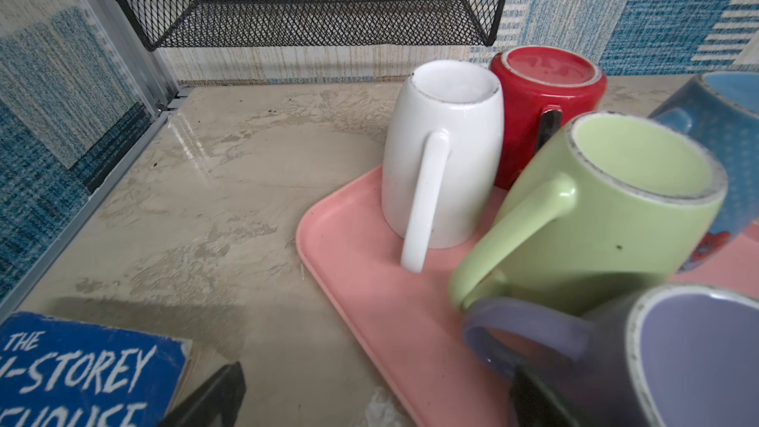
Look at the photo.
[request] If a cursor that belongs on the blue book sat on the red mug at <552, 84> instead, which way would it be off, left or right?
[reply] right
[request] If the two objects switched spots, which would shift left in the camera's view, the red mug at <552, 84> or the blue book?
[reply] the red mug
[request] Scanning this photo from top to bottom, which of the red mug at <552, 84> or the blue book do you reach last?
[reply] the blue book
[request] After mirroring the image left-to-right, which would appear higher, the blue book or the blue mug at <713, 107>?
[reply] the blue mug
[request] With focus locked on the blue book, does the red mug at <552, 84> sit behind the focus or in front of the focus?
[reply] behind the focus
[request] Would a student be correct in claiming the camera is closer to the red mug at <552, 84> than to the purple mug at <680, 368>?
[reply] no
